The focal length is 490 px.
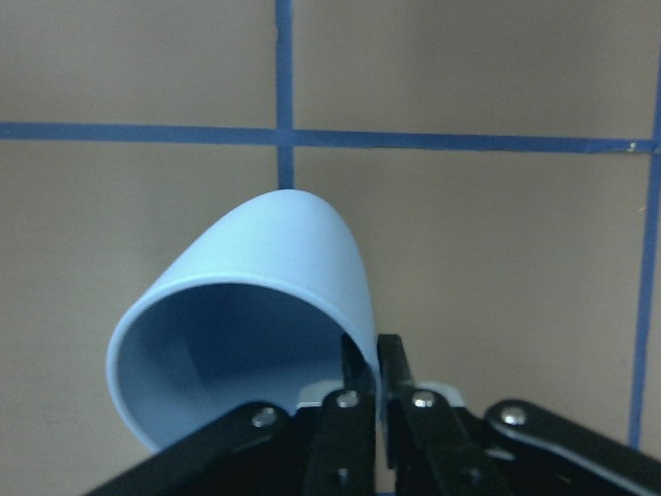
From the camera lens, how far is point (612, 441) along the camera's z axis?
0.313ft

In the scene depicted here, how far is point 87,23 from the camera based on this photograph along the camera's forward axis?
0.27m

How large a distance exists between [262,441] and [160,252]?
0.21m

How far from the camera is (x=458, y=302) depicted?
1.066ft

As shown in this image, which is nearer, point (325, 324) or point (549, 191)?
point (325, 324)

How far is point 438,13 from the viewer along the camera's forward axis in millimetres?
293

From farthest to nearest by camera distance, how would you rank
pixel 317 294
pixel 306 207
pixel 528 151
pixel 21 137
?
pixel 528 151 → pixel 21 137 → pixel 306 207 → pixel 317 294

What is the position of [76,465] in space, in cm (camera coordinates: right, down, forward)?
(-15.7, 13.4, 30.3)

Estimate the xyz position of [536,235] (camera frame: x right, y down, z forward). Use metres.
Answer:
(0.138, -0.008, 0.326)

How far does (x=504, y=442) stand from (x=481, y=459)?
0.067 feet

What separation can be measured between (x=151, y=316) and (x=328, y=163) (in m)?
0.16

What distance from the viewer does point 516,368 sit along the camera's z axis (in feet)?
1.11

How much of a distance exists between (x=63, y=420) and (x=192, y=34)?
24.1 cm

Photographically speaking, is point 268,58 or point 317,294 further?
point 268,58

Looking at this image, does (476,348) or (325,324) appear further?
(476,348)

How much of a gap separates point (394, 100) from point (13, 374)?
11.00 inches

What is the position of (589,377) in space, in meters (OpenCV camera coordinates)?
(0.187, 0.093, 0.349)

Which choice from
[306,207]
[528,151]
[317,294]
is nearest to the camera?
[317,294]

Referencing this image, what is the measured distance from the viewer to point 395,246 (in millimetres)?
312

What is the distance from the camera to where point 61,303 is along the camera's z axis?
0.29 m

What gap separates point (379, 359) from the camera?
143mm

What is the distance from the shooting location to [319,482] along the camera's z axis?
7.9cm

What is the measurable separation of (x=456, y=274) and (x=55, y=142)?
0.829 ft
